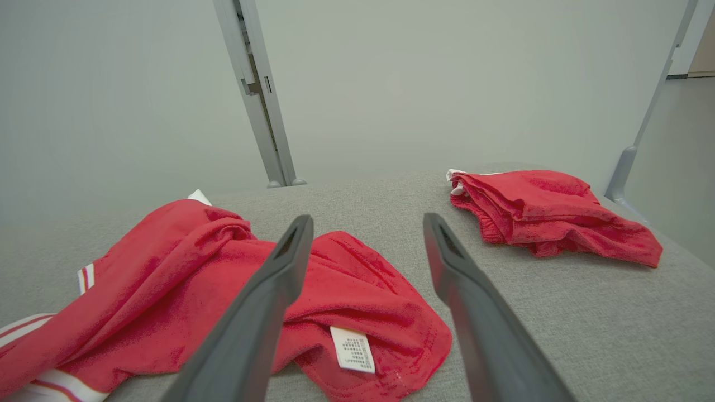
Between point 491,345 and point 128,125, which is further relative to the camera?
point 128,125

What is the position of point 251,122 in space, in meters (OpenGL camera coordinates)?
(-0.255, 0.187, -0.667)

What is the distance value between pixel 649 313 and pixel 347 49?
2.044ft

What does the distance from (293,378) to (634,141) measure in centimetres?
102.6

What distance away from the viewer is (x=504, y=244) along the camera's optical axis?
0.279m

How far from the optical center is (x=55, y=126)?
0.642 meters

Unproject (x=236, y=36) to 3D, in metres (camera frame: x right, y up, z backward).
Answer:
(-0.256, 0.347, -0.574)

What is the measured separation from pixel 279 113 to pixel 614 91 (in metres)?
0.834

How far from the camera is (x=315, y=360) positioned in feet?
0.569

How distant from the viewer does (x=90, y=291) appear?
8.22 inches

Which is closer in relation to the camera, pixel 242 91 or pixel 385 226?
pixel 385 226

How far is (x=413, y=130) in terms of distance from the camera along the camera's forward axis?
69.5 cm

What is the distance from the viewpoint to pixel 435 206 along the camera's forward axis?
347mm

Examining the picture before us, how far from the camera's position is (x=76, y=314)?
0.195 metres

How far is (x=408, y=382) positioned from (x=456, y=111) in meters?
0.639

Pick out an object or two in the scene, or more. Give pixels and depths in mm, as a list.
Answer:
- folded garment (547,213): 238 mm

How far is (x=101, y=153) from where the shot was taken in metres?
0.685

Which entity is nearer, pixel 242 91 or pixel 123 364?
pixel 123 364
